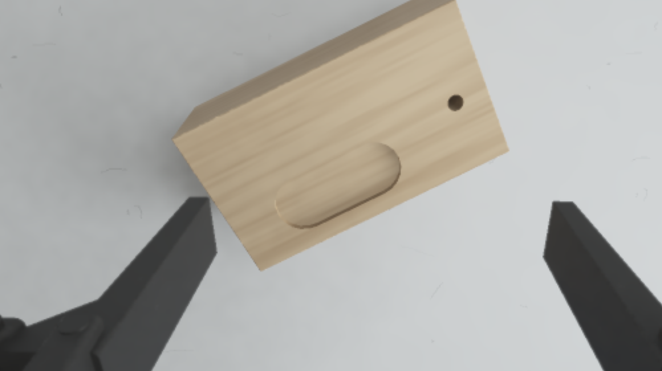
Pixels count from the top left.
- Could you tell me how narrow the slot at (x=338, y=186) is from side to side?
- 0.03 m.
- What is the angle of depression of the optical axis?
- 67°.
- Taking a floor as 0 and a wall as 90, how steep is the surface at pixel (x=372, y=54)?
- 0°.
